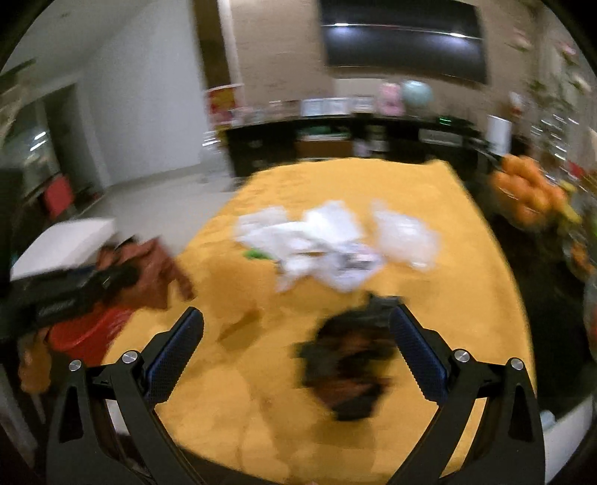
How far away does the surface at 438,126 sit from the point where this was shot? 39.4 inches
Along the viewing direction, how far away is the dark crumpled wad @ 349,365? 5.7 inches
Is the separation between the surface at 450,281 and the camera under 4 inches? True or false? false
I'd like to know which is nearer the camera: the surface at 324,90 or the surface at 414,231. the surface at 414,231
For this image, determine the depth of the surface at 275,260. 11.4 inches
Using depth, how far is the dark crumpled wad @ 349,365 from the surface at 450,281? 7.5 inches
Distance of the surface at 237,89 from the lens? 61.0 inches
